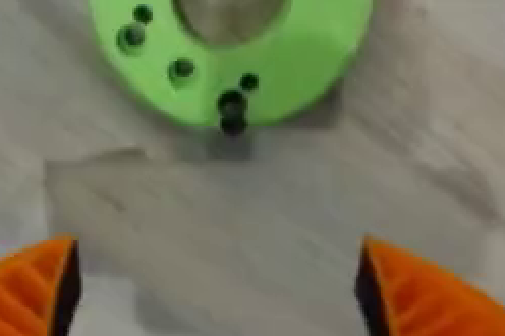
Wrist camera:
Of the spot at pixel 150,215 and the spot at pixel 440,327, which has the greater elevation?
the spot at pixel 440,327
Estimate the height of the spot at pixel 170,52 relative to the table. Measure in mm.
19 mm
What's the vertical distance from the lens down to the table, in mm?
260 mm
